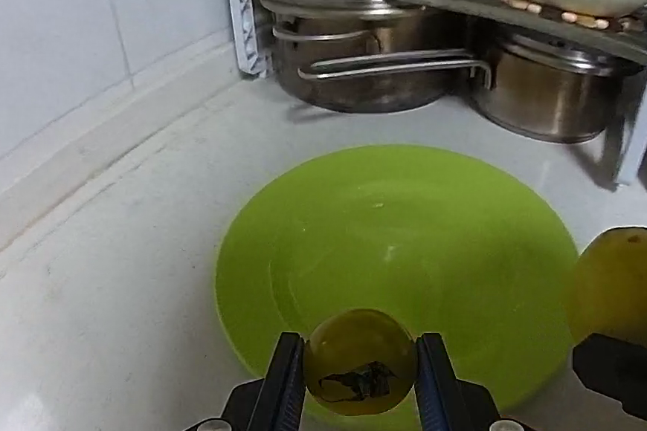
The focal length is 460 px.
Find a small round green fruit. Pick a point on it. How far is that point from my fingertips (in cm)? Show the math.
Where the fingertips would meet: at (358, 344), depth ≈ 13.1 cm
Small round green fruit: at (360, 362), depth ≈ 10.6 cm
Ahead = object depth − fingertip depth = 10.6 − 13.1 = -2.5 cm
Right of the fingertips ≈ 0.0 cm
Down from the fingertips ≈ -0.2 cm
Straight-line distance = √(ahead² + right² + down²) = √((-2.5)² + 0.0² + (-0.2)²) = 2.5 cm
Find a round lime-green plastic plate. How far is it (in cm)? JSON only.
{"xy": [402, 237], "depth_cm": 29.8}
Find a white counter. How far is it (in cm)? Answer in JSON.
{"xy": [66, 319], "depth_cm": 25.4}
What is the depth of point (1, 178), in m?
0.289
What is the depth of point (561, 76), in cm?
33.6
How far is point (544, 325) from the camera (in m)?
0.232
